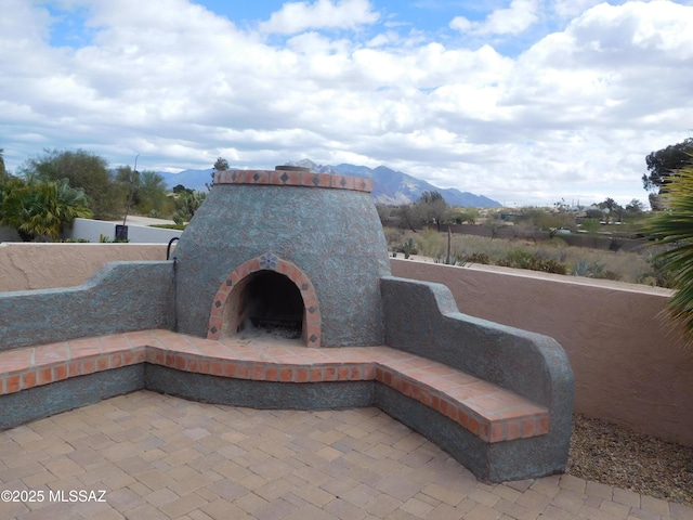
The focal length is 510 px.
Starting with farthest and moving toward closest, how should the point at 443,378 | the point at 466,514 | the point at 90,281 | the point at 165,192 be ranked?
the point at 165,192 → the point at 90,281 → the point at 443,378 → the point at 466,514

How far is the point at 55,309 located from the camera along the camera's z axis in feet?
15.8

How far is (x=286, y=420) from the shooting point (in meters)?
4.48

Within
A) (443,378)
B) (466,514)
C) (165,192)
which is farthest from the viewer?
(165,192)

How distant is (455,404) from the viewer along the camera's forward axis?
12.8 ft

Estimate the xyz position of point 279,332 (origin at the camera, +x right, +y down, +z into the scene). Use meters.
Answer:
(-0.75, 0.81, 5.74)

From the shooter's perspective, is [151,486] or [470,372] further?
[470,372]

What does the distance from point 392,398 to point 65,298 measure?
10.6ft

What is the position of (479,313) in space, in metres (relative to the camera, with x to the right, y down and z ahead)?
(1.59, 0.64, 6.11)

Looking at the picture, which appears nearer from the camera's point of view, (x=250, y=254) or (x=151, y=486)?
(x=151, y=486)

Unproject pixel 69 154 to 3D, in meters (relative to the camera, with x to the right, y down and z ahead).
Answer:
(-14.23, -5.43, 26.25)

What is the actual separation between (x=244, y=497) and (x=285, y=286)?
3458mm

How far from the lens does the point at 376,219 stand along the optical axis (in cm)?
571

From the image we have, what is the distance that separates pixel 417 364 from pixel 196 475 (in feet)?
7.06

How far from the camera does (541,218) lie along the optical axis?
35.1 m

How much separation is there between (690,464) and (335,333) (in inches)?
125

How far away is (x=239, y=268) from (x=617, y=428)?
3.89m

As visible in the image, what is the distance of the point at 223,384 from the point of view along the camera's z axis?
4.72m

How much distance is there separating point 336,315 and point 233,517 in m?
2.34

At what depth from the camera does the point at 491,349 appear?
169 inches

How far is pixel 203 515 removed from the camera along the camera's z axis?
10.1 feet

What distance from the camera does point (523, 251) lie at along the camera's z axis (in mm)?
19781
